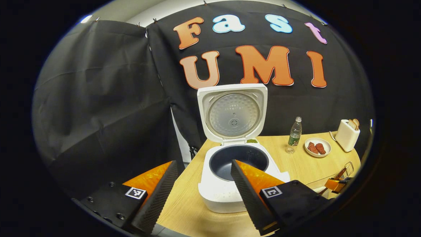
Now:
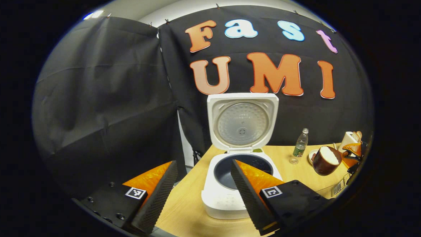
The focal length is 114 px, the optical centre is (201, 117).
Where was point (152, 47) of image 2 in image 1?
[142, 47]
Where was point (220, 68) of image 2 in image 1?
[209, 63]
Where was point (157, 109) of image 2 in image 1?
[150, 107]
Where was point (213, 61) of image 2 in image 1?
[202, 56]
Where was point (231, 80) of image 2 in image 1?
[221, 73]
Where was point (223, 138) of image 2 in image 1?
[215, 130]
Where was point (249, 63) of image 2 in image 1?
[238, 56]
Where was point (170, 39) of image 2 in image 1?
[159, 37]
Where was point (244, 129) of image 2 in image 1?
[236, 120]
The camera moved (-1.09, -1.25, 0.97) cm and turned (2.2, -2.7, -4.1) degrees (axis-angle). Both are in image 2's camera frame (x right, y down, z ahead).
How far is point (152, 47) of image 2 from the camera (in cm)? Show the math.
In image 1: (142, 47)
Lens distortion: too large to triangulate
Estimated depth ≈ 82.9 cm
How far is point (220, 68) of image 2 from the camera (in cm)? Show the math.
In image 1: (209, 63)
Lens distortion: too large to triangulate
Estimated depth ≈ 75.3 cm
